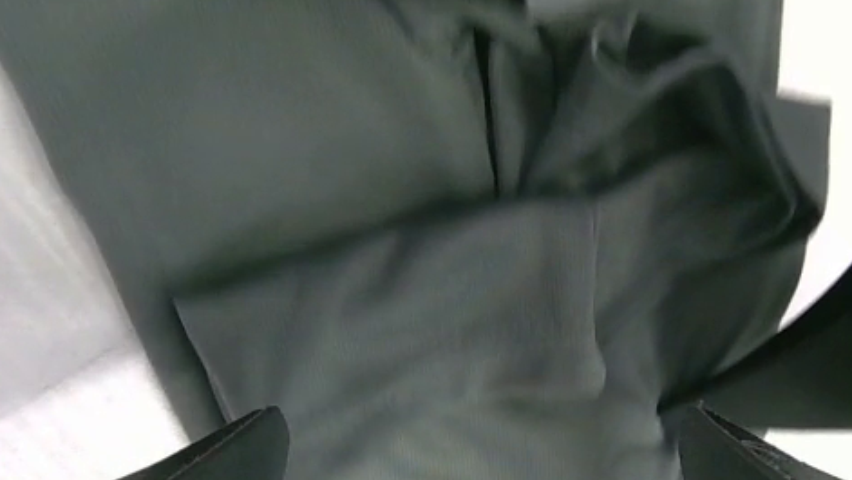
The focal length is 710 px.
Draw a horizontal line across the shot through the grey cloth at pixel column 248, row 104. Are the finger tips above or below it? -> In the shot, the finger tips are below the grey cloth at pixel column 248, row 104.
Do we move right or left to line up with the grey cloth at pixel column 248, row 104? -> Left, judging by the image.
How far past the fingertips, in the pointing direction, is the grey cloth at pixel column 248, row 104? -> Around 0.056 metres forward.
